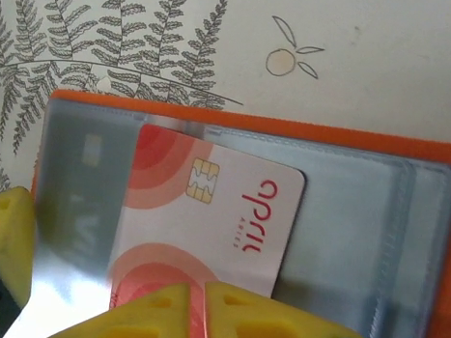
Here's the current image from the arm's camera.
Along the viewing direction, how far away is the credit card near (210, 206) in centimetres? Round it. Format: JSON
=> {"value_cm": 11}
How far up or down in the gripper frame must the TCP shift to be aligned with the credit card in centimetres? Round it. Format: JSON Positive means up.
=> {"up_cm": 1}
